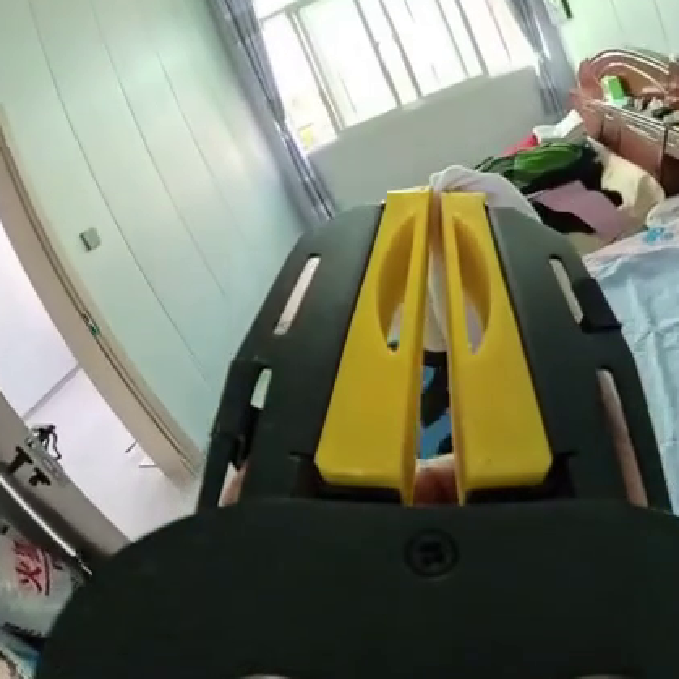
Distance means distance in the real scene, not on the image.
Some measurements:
Let me check the distance from point (73, 128) to point (331, 89). -> 2.46m.
From point (666, 83), how far is point (655, 102)? -> 0.16m.
Depth estimate for point (331, 89), please. -> 3.89m.
Checking: how far is point (117, 316) from my camera right now? -> 2.68m.
